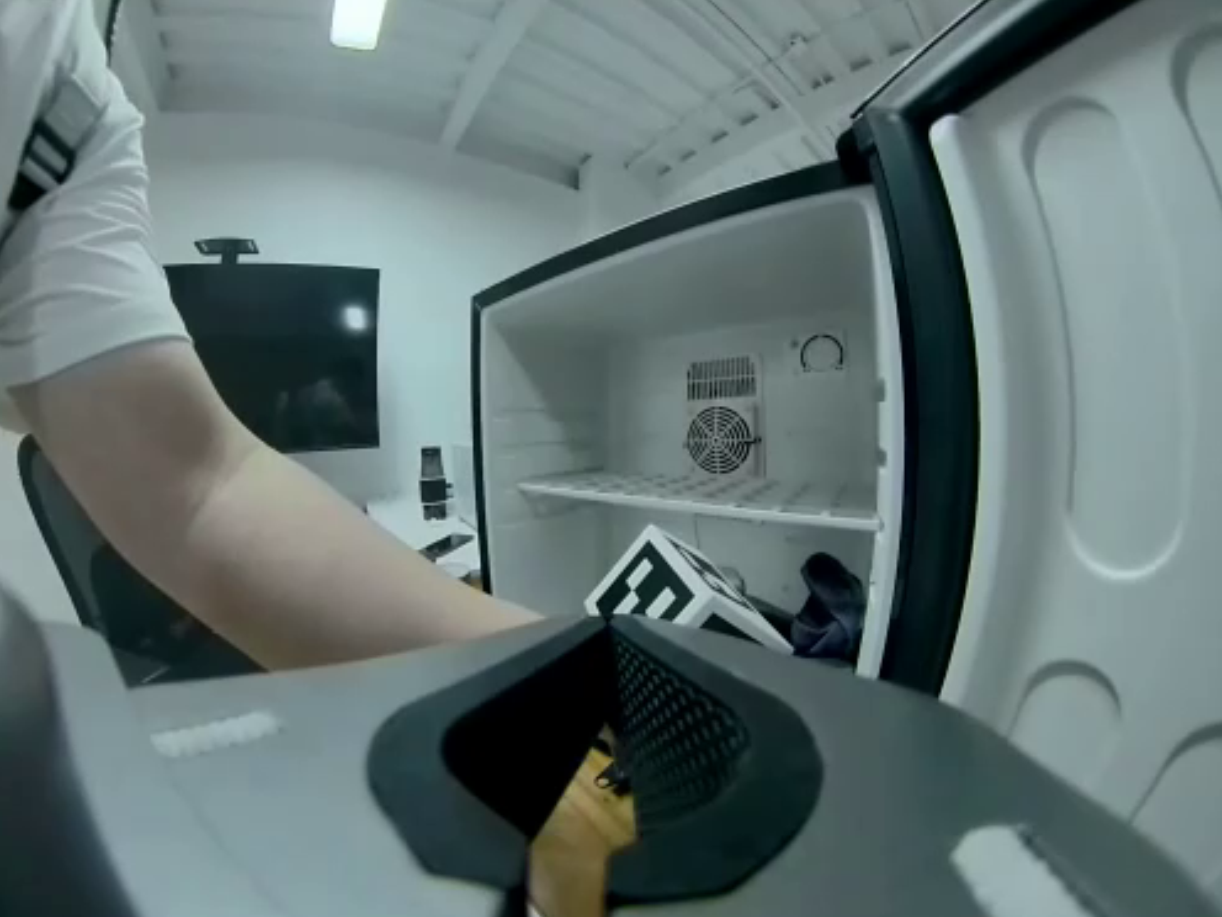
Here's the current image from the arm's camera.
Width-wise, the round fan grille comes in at eight centimetres.
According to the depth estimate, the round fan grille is forty-three centimetres from the camera.
